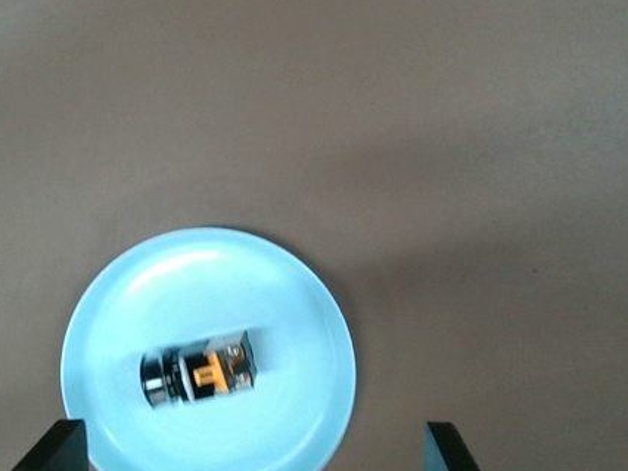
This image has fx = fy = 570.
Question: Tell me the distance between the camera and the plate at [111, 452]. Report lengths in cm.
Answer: About 36.0 cm

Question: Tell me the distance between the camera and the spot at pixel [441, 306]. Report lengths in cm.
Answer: About 38.1 cm

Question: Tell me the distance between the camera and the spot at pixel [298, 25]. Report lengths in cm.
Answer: About 36.7 cm

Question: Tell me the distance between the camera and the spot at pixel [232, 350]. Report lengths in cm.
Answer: About 34.4 cm

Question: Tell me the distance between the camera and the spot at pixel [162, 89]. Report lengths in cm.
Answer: About 36.4 cm

